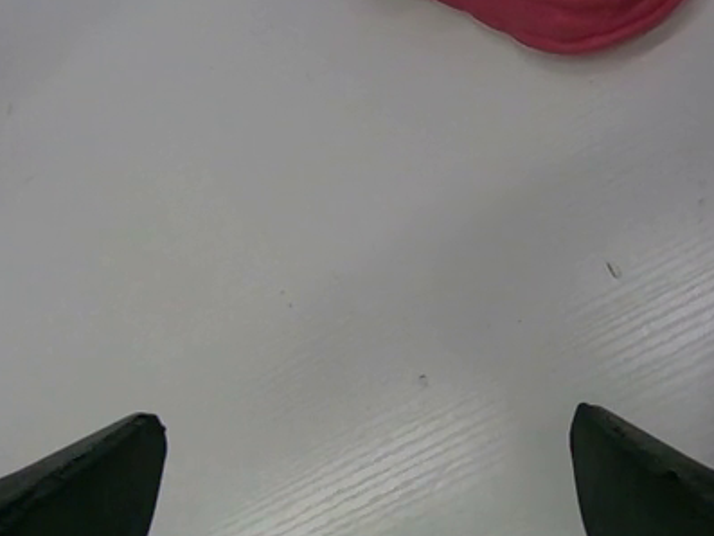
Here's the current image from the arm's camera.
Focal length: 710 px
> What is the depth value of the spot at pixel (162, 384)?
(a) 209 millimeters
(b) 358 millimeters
(b) 358 millimeters
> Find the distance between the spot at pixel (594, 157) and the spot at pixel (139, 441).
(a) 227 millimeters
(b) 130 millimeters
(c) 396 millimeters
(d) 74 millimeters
(a) 227 millimeters
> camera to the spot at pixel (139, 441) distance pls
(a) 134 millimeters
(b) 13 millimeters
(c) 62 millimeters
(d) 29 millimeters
(a) 134 millimeters
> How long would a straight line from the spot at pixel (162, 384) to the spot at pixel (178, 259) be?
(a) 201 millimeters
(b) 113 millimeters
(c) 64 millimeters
(c) 64 millimeters
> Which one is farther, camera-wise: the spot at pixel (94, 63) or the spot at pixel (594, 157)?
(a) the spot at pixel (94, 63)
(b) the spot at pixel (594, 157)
(a) the spot at pixel (94, 63)
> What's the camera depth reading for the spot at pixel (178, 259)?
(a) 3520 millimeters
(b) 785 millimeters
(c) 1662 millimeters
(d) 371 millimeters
(d) 371 millimeters
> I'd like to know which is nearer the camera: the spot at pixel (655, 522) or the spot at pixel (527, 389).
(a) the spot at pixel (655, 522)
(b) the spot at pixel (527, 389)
(a) the spot at pixel (655, 522)
